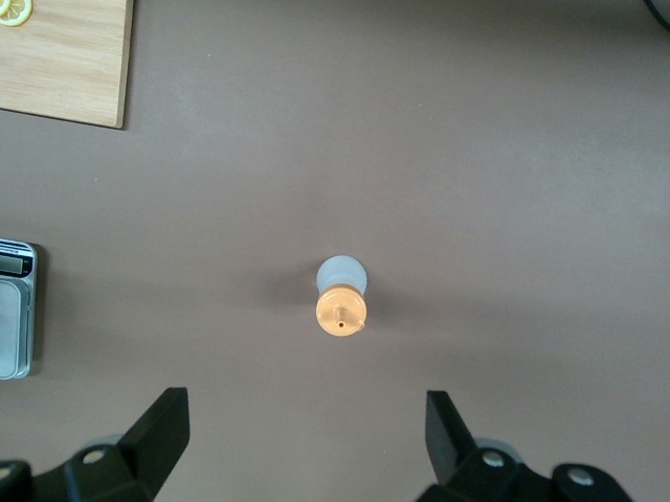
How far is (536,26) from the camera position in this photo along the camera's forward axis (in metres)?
0.528

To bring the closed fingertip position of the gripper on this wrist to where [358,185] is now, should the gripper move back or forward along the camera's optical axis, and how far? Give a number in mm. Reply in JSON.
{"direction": "forward", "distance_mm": 399}

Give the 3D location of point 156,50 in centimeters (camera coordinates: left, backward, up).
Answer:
(24.3, -53.8, 27.1)

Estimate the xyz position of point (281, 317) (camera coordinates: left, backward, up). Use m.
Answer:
(0.083, -0.593, -0.095)

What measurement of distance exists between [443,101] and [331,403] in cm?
46.3

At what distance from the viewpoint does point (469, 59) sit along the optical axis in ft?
1.756

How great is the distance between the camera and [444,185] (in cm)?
56.1

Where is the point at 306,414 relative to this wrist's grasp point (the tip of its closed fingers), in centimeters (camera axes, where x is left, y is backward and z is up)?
(3.7, -45.3, -18.8)

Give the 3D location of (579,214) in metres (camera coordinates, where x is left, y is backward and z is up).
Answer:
(-0.339, -0.564, 0.053)

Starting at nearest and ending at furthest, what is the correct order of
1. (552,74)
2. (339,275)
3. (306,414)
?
1. (339,275)
2. (552,74)
3. (306,414)

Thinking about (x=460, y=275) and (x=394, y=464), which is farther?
(x=394, y=464)

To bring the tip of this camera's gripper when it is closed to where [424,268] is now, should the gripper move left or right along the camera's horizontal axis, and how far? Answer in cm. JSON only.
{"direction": "right", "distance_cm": 13.5}

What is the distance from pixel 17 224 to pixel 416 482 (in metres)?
0.712

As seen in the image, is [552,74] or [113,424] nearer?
[552,74]

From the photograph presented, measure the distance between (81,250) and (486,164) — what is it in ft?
1.930

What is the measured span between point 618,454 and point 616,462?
0.047 ft

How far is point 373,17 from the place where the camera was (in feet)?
1.735

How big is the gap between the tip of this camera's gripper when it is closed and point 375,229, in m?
0.423

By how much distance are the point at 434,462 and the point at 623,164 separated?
58.5 centimetres

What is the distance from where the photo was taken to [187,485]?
25.12 inches

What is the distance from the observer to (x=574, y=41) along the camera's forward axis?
530 mm

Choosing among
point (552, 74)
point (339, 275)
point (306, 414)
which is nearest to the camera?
point (339, 275)

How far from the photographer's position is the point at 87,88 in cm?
53.2

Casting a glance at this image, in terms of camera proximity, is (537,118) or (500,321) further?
(500,321)

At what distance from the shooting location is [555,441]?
0.618m

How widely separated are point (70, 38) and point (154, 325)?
0.403 meters

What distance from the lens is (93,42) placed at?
524 millimetres
